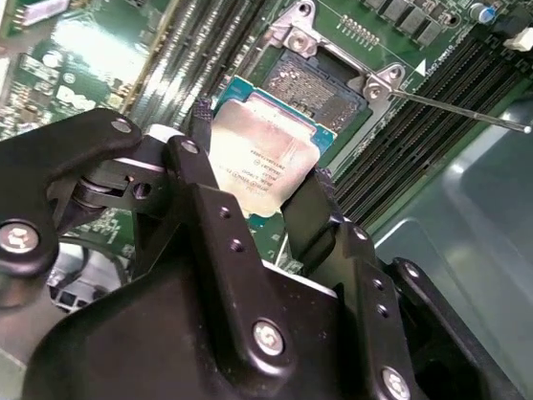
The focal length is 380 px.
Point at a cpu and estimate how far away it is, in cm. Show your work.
Pixel: (264, 159)
Edges: (211, 124), (302, 181)
Size in pixels = √((302 - 211)² + (181 - 124)²) = 107 px
Physical size ≈ 4.2 cm
Distance = focal length × physical size / size in pixels = 380 × 4.2 / 107 = 14.9 cm
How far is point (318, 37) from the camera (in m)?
0.17
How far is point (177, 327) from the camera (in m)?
0.06
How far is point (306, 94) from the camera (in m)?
0.19
